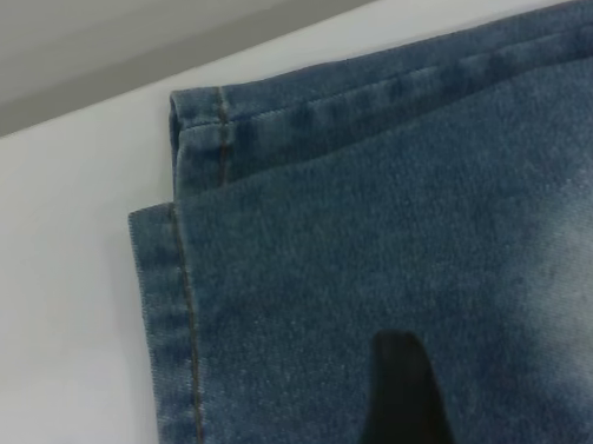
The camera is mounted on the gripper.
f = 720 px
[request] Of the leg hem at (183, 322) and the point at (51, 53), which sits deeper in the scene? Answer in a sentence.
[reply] Between the leg hem at (183, 322) and the point at (51, 53), the more distant from the lens is the point at (51, 53).
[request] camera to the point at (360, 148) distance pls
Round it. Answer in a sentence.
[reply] From the lens, the point at (360, 148) is about 26 cm away.
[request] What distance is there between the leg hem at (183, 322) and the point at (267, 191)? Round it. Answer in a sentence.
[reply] Between the leg hem at (183, 322) and the point at (267, 191), the distance is 6 cm.
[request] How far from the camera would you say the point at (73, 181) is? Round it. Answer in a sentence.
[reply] In camera coordinates, the point at (73, 181) has a depth of 27 cm.
